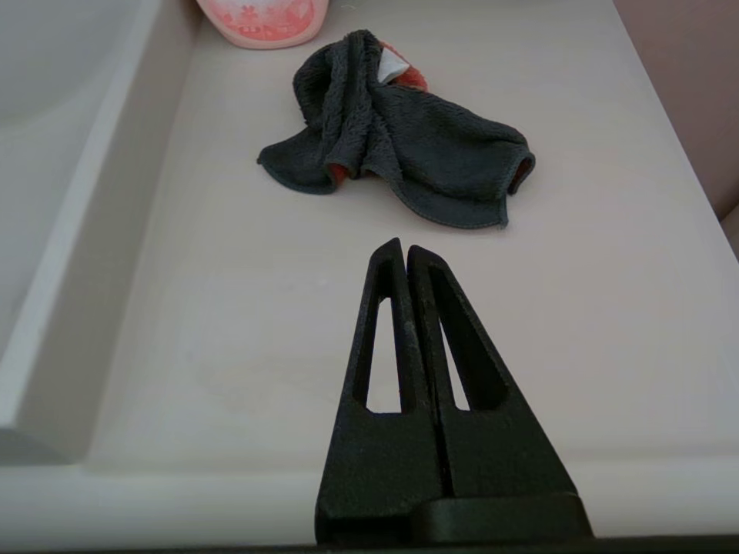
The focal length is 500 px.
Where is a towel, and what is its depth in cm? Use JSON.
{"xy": [402, 139], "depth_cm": 31.9}
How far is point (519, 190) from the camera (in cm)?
33.5
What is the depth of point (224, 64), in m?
0.402
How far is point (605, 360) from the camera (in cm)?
27.4
